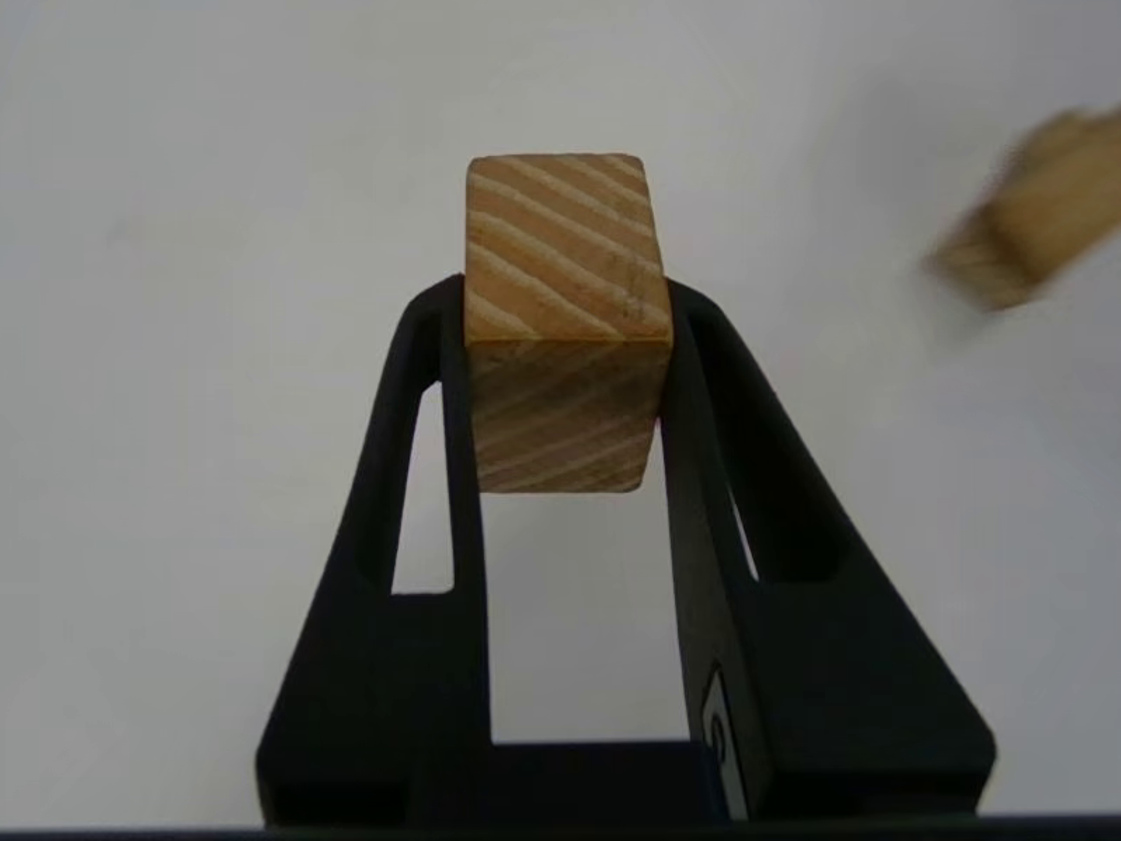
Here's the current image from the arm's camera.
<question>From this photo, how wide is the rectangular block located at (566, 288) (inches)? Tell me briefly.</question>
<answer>About 1.0 inches across.</answer>
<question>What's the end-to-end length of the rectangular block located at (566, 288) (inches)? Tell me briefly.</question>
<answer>Roughly 1.9 inches at its longest.</answer>
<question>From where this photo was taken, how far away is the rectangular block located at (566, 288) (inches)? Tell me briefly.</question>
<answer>Somewhere near 4.6 inches.</answer>
